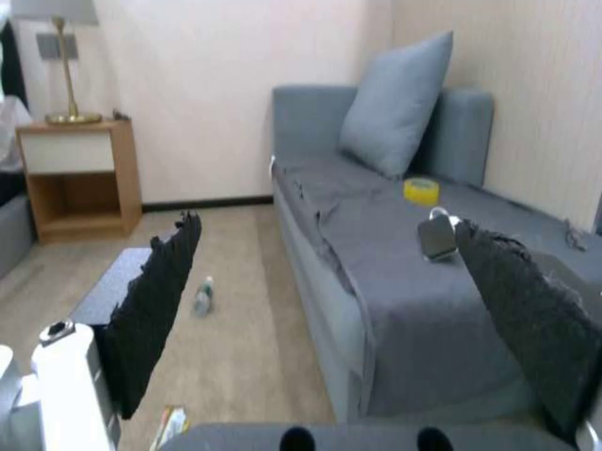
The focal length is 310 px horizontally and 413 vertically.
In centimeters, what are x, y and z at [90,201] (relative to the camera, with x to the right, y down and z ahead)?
(-120.1, -11.1, 172.2)

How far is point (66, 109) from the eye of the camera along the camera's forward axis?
1678 mm

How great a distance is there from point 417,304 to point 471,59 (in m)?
1.073

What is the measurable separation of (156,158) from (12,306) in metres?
0.919

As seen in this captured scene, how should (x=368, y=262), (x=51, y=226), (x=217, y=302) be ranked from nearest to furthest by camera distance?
(x=368, y=262) → (x=217, y=302) → (x=51, y=226)

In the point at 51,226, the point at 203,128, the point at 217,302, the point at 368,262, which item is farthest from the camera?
the point at 203,128

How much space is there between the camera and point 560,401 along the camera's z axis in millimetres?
76

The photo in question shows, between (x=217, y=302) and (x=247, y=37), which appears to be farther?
(x=247, y=37)

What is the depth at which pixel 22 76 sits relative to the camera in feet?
5.236

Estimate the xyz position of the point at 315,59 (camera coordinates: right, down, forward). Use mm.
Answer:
(87, -782, 1890)

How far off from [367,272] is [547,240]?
0.533 meters

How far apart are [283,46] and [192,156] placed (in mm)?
746

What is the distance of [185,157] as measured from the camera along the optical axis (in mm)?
1875

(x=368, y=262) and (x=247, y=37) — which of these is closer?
(x=368, y=262)

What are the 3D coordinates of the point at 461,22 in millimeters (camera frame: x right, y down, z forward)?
(702, -674, 1326)

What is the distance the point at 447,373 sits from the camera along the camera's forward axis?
60.9 centimetres

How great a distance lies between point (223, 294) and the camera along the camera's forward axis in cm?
120.8

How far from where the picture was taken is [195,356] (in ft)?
3.063

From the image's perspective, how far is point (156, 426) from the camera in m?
0.739

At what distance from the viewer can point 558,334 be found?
7.5cm

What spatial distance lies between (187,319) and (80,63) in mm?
1349

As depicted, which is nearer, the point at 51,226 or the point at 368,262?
the point at 368,262

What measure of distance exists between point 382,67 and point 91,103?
5.248 ft
